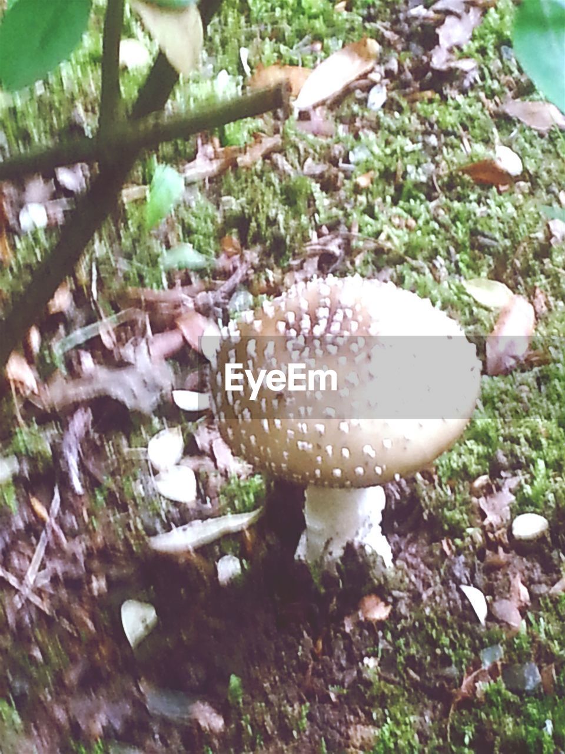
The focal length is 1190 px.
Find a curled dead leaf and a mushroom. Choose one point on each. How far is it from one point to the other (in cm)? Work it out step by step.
Curled dead leaf: pixel (338, 72), depth: about 51.1 cm
Mushroom: pixel (351, 409), depth: about 33.9 cm
Difference in the image plane: about 13.9 cm
Depth difference = 51.1 - 33.9 = 17.2 cm
Distance = sqrt(difference in the image plane^2 + depth difference^2) = sqrt(13.9^2 + 17.2^2) = 22.1 cm
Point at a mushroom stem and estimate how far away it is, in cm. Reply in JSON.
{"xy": [343, 522], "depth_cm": 39.1}
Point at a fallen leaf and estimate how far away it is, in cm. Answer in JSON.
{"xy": [113, 385], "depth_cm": 43.4}
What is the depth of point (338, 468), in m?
0.34
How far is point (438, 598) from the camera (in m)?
0.39
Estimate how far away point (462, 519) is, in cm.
40.6
